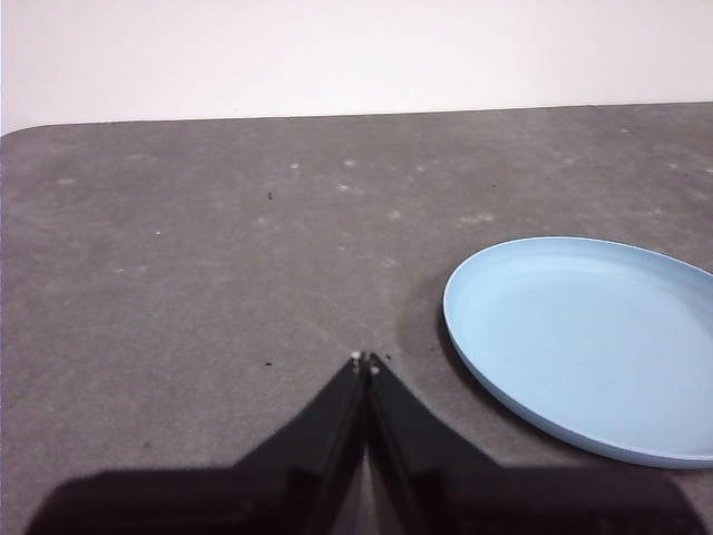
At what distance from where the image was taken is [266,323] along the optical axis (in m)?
0.339

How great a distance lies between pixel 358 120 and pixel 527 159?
0.256 m

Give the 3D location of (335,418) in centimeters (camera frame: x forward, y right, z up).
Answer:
(9.4, -0.5, -2.8)

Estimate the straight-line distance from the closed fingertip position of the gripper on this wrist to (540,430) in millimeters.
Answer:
172

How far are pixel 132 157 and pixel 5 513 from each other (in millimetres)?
464

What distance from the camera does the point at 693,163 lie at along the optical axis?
0.605 metres

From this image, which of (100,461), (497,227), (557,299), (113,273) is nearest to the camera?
(100,461)

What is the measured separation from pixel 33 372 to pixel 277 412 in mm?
149

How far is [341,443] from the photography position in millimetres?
87

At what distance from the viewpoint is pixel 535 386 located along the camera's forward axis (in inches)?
11.42

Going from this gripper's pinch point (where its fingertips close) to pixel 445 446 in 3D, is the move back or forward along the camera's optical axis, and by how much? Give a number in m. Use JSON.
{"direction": "back", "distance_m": 0.049}

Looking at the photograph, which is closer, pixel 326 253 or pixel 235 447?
pixel 235 447

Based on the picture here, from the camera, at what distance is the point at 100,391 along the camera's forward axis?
11.26 inches

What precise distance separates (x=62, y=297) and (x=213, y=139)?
1.166 ft

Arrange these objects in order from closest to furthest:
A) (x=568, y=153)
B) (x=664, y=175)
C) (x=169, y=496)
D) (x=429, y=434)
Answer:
(x=169, y=496) < (x=429, y=434) < (x=664, y=175) < (x=568, y=153)

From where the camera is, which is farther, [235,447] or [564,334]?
[564,334]

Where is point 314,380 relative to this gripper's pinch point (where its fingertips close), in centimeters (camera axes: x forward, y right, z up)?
(16.3, -2.9, -3.9)

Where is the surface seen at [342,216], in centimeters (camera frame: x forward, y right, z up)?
(47.9, -2.1, 4.9)

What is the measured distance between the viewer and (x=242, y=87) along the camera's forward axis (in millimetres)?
722

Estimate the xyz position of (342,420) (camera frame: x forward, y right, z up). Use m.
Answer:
(0.093, -0.004, -0.028)

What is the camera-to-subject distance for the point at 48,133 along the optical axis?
26.68 inches

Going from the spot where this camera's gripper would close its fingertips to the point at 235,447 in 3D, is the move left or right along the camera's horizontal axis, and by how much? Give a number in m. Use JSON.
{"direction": "left", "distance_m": 0.065}

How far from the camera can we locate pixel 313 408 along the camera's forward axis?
99 millimetres

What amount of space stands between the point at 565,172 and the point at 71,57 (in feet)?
2.106

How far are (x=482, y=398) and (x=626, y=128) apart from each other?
593mm

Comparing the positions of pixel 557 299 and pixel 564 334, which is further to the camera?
pixel 557 299

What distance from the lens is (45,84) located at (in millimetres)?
678
